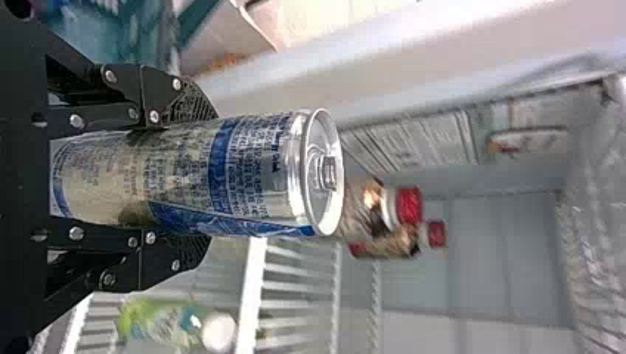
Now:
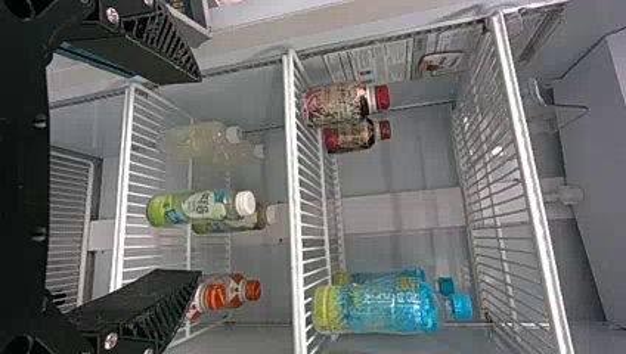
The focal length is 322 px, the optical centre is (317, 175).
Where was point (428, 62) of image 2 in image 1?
[501, 145]
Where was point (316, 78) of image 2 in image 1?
hidden
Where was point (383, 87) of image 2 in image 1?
[410, 191]
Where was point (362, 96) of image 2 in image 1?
[376, 204]
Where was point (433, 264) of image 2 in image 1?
out of view
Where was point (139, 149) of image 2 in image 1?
hidden
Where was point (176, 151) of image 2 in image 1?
hidden
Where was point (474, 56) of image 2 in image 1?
[589, 135]
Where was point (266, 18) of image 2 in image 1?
[235, 96]
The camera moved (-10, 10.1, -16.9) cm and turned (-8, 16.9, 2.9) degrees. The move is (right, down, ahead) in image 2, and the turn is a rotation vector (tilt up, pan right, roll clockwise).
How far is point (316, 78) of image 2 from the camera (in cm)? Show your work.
Match in image 1: hidden, so can't triangulate
Depth by eye ≈ 58.2 cm
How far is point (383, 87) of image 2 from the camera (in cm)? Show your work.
Match in image 1: (410, 191)
Lens distortion: small
With the camera's turn undone = (410, 191) rotated by (8, -16.9, -2.9) degrees = (312, 144)
Disparity in x = 312 − 383 = -71 px
Pixels from centre = 312 − 317 = -5 px
Depth = (focal length × move right − pixels from centre × move ahead) / disparity = (322 × (-10) − (-5) × (-16.9)) / (-71) = (-3220 − 84.5) / (-71) = -3304.5 / (-71) = 46.5 cm
